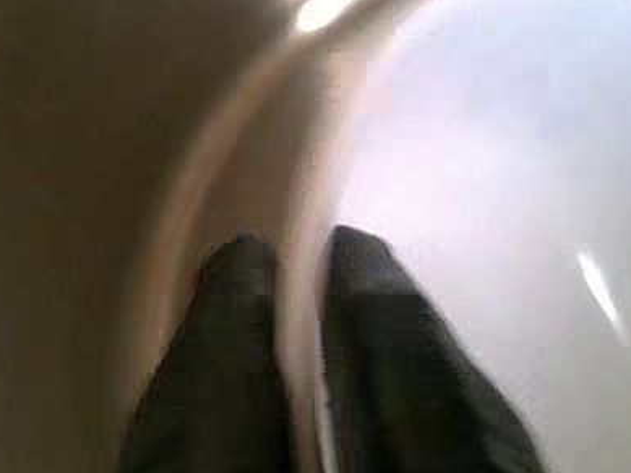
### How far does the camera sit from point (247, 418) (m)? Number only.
0.062

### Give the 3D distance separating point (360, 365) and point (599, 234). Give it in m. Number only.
0.085

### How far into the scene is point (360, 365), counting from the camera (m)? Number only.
0.069

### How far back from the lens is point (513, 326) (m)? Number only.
0.134

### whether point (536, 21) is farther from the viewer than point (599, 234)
no

